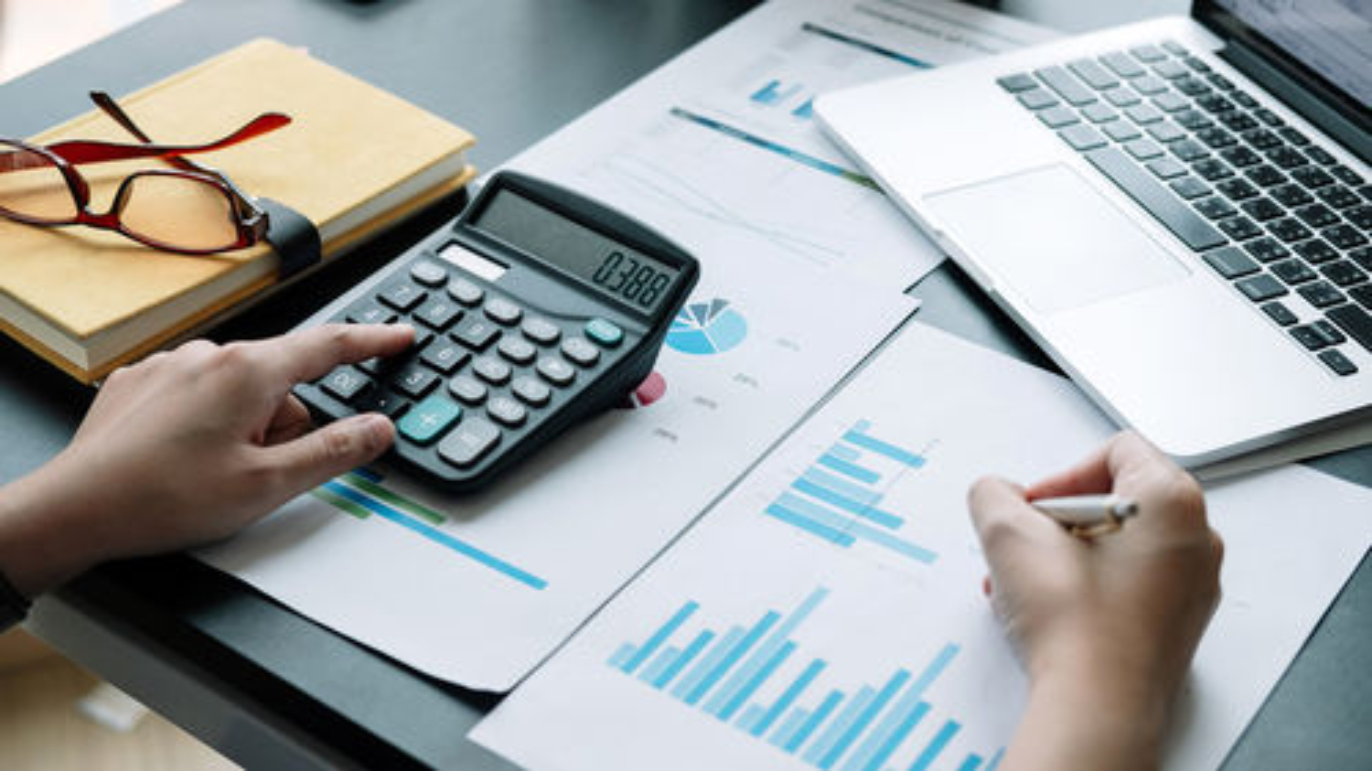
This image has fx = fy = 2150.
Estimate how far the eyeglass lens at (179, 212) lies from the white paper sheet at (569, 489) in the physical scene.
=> 232 millimetres
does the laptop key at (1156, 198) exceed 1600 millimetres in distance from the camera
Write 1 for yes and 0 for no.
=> 0
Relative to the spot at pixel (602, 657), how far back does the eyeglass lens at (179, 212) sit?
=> 146 millimetres
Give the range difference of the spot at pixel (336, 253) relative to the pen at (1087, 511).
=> 176 millimetres
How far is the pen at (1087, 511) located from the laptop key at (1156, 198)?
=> 243 millimetres
